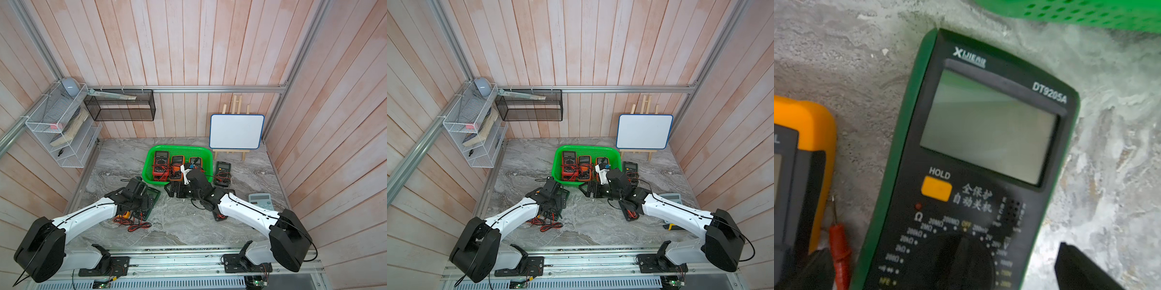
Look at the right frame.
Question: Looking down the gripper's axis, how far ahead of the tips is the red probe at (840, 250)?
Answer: 2 centimeters or so.

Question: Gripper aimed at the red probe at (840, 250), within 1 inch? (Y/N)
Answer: N

